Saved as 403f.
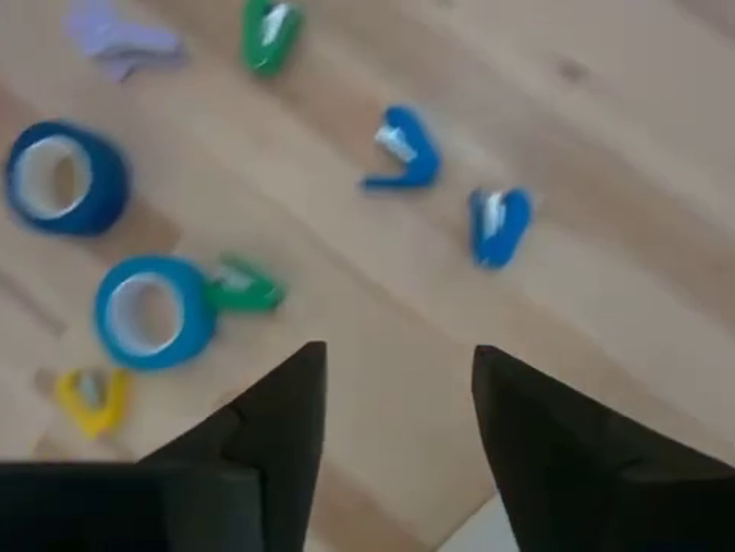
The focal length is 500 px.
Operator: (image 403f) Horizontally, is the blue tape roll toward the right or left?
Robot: left
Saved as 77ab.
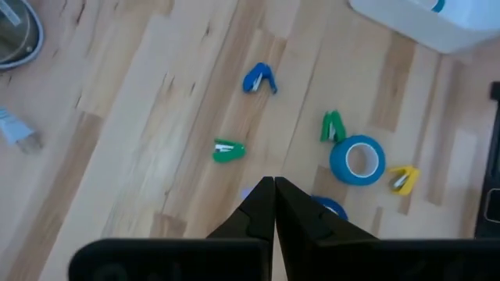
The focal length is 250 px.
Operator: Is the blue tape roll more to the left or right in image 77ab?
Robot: right
